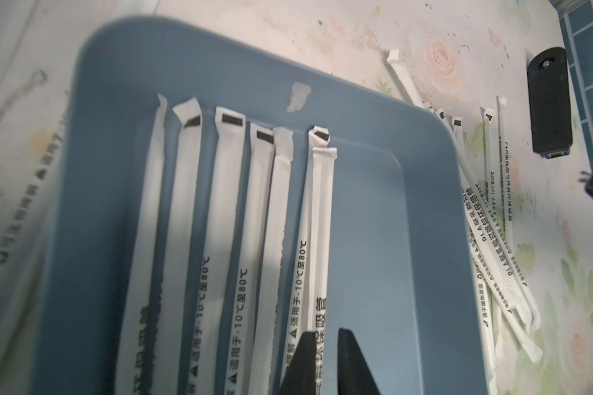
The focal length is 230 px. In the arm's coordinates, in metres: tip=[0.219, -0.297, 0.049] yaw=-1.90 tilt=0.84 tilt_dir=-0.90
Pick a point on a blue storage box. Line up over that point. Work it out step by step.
Blue storage box: at (400, 295)
Spot straight below the gripper: (297, 317)
Error right in the picture: about 0.078 m
Error up in the picture: about 0.002 m
Picture right, in the arm's axes = (cos(yaw), sin(yaw)) = (cos(-1.90), sin(-1.90)) = (-0.323, -0.946)
Picture up, in the arm's axes = (-sin(yaw), cos(yaw)) = (0.946, -0.323)
Move = error right * picture right + error up * picture up = 0.078 * (-0.323, -0.946) + 0.002 * (0.946, -0.323) = (-0.023, -0.074) m
New position = tip + move = (0.219, -0.297) + (-0.023, -0.074) = (0.196, -0.371) m
Distance to move = sqrt((-0.023)^2 + (-0.074)^2) = 0.077 m
Lined up before moving (within 0.02 m)? 0.077 >= 0.02, so no
